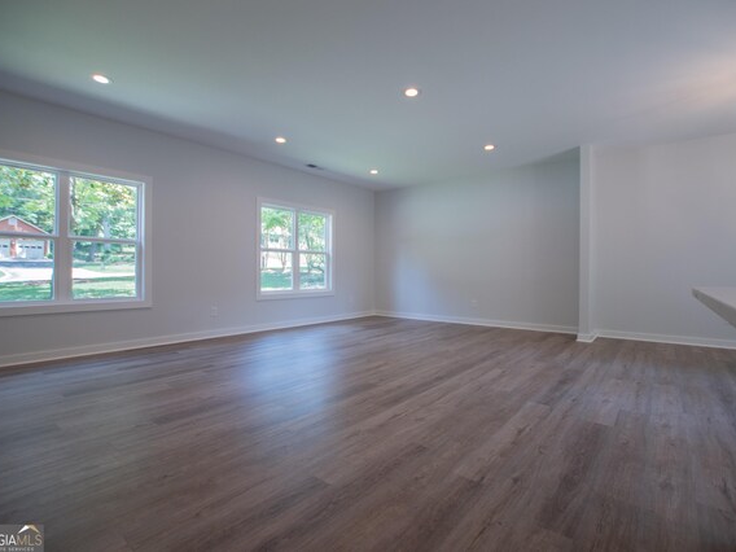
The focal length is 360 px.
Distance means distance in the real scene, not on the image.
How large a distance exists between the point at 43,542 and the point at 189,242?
409 cm

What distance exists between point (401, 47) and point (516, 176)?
390cm

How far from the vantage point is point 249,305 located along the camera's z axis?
5.60 metres

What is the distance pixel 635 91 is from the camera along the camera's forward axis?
330cm

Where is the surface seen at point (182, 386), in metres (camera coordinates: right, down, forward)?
(-1.52, 0.91, 2.97)

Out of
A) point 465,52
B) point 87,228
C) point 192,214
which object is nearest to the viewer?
point 465,52

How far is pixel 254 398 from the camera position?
8.84 feet

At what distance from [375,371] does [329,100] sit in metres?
2.73

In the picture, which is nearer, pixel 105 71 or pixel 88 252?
pixel 105 71

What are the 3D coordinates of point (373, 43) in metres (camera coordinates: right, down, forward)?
(0.05, -1.76, 2.69)

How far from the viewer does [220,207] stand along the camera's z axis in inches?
207

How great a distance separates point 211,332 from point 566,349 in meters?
4.74

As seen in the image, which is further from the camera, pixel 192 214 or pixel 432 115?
pixel 192 214

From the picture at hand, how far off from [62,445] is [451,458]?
2110 mm

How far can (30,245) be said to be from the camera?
3830mm

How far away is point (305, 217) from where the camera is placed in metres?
6.55

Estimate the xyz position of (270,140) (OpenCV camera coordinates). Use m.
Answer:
(-1.30, -1.81, 4.79)

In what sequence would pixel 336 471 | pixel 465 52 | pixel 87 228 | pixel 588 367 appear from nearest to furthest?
pixel 336 471 < pixel 465 52 < pixel 588 367 < pixel 87 228

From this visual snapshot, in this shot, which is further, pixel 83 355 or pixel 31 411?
pixel 83 355

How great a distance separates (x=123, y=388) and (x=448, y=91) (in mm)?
3863

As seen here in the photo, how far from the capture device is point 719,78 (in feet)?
10.0

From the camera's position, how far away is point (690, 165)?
459 centimetres

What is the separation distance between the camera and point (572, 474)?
65.5 inches
